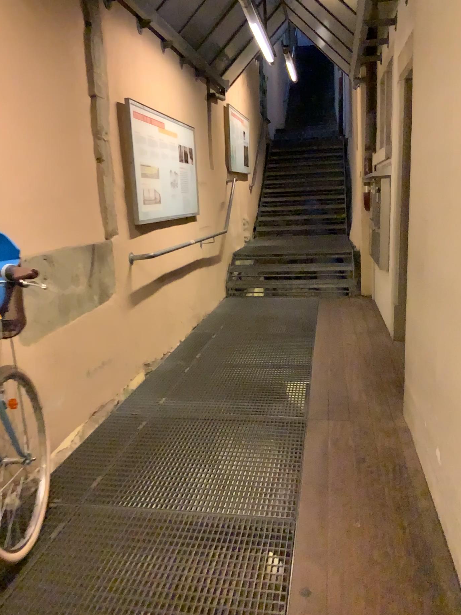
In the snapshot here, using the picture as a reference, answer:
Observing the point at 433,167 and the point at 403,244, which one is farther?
the point at 403,244

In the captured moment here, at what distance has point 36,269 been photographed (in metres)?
2.38

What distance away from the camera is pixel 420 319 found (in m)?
2.33

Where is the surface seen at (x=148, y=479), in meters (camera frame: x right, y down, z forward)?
(-0.39, 0.81, 2.50)

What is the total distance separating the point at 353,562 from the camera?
1873 mm

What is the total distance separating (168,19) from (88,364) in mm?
2952

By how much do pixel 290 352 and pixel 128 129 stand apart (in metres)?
2.14

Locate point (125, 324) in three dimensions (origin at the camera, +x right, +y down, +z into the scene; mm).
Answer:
(-763, 125, 3867)

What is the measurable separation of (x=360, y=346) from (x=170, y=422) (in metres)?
1.95

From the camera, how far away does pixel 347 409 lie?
126 inches

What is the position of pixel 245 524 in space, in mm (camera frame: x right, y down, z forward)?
(61, 869, 2133)

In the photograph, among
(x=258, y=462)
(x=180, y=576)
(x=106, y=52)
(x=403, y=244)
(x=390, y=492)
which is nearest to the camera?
(x=180, y=576)

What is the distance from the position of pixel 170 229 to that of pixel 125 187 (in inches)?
37.3

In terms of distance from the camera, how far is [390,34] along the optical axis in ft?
12.8

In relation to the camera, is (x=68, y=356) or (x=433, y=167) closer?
(x=433, y=167)

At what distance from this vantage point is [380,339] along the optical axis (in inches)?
181

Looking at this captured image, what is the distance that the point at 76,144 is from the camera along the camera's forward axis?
10.6 feet

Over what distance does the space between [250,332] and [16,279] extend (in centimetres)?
333

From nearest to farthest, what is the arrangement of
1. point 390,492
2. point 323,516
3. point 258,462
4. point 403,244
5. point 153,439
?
point 323,516, point 390,492, point 258,462, point 153,439, point 403,244

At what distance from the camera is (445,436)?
2037 mm

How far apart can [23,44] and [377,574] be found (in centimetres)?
285

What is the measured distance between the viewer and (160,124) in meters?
4.57

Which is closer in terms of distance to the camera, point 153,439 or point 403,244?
point 153,439
